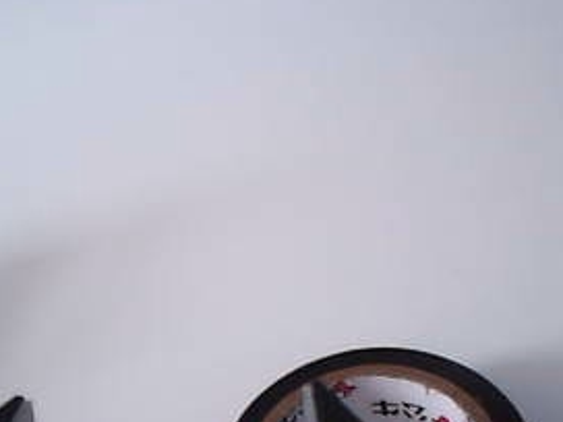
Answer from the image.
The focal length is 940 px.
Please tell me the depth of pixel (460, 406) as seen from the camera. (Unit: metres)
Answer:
0.194 m
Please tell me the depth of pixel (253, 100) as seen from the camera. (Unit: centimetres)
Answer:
34.7 cm
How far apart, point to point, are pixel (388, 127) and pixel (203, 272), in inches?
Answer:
3.3 in
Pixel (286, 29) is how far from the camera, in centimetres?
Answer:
38.5 cm
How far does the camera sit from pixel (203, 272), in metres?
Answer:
0.274 m
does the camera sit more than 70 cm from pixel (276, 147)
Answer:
no
